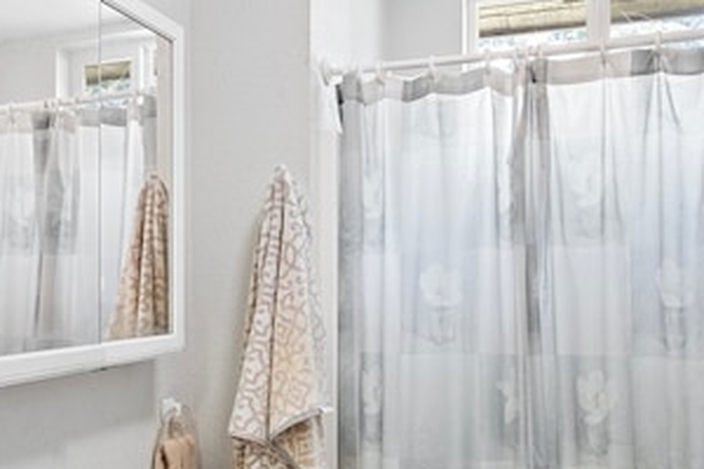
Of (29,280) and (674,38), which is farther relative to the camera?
(674,38)

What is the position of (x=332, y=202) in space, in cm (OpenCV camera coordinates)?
(-6, -8, 178)

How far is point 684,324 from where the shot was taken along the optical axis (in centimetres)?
155

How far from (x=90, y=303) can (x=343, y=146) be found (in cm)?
82

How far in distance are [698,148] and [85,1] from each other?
53.9 inches

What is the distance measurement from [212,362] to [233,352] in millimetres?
64

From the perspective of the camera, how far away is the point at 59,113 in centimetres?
120

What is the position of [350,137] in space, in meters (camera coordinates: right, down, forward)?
(-0.01, -0.25, 1.79)

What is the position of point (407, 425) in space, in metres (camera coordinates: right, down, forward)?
(0.14, 0.50, 1.71)

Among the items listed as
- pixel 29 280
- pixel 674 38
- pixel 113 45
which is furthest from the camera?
pixel 674 38

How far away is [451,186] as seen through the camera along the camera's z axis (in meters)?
1.72

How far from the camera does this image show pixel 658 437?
5.11 ft

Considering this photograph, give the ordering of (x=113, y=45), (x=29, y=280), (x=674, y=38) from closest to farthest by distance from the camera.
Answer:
(x=29, y=280) < (x=113, y=45) < (x=674, y=38)

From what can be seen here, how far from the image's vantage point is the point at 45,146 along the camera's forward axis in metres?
1.17

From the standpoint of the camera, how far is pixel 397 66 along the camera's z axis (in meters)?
1.77

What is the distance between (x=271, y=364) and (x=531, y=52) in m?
0.99

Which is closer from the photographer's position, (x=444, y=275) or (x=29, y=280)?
(x=29, y=280)

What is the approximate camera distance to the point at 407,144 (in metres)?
1.76

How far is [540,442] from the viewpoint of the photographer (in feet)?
5.30

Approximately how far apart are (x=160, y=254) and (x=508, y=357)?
869 mm

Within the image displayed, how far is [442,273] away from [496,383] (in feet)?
1.00

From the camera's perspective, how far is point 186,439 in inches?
60.8

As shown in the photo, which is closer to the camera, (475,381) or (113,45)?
(113,45)
